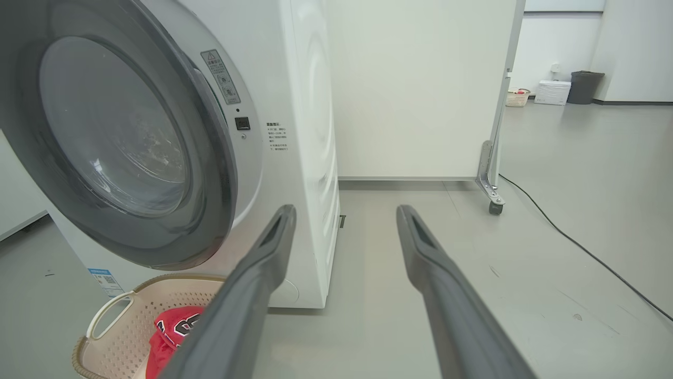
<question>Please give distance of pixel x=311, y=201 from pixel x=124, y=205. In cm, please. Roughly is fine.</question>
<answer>36 cm.</answer>
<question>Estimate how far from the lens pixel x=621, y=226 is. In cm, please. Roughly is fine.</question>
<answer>81 cm.</answer>
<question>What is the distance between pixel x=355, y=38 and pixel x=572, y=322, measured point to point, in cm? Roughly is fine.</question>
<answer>98 cm.</answer>
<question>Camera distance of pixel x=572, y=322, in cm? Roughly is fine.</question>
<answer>54 cm.</answer>
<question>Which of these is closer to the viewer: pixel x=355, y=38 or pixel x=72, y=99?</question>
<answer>Pixel x=72, y=99.</answer>
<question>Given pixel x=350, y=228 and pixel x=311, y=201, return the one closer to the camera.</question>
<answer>Pixel x=311, y=201.</answer>
